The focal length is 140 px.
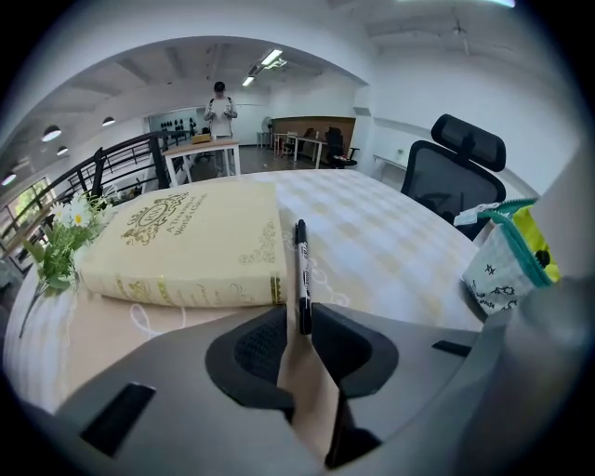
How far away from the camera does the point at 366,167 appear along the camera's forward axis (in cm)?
279.3

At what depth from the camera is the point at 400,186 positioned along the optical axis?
7.577 feet

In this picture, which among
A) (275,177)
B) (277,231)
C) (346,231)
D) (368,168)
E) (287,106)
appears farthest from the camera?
(287,106)

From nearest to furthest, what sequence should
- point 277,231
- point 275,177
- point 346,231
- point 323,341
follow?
1. point 323,341
2. point 277,231
3. point 346,231
4. point 275,177

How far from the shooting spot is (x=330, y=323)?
0.078 metres

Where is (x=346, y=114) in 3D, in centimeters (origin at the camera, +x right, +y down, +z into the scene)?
(120.1, -298.4, 269.5)

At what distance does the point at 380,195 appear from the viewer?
13.77 inches

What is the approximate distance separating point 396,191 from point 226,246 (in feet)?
1.763

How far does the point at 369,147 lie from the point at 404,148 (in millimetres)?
783

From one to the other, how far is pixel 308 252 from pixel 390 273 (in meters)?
0.103

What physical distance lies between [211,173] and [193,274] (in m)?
3.454

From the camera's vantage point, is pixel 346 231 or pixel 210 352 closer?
pixel 210 352

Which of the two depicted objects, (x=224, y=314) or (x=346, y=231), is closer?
(x=224, y=314)

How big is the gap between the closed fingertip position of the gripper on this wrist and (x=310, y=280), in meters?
0.028

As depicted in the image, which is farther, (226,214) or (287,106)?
(287,106)

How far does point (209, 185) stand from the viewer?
179 millimetres

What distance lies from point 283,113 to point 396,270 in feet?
20.799

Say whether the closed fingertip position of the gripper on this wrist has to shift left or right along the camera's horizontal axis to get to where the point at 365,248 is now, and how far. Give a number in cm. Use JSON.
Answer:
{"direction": "right", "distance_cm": 8.5}

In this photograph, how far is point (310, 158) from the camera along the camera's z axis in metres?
4.144

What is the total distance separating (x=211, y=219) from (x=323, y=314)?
0.126 m

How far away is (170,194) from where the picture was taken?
15.2cm

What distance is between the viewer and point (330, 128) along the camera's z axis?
9.019 ft

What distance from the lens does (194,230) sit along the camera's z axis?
0.357 ft

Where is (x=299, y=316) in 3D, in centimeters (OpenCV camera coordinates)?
(0.2, 6.6, 10.7)

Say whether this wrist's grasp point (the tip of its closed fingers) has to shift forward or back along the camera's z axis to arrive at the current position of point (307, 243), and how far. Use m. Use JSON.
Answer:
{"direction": "forward", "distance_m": 0.061}

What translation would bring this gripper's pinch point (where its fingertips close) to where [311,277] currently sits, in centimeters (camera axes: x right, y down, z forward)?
(0.7, -1.2, 2.8)

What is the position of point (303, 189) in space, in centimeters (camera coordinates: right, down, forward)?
(1.4, -10.8, 31.0)
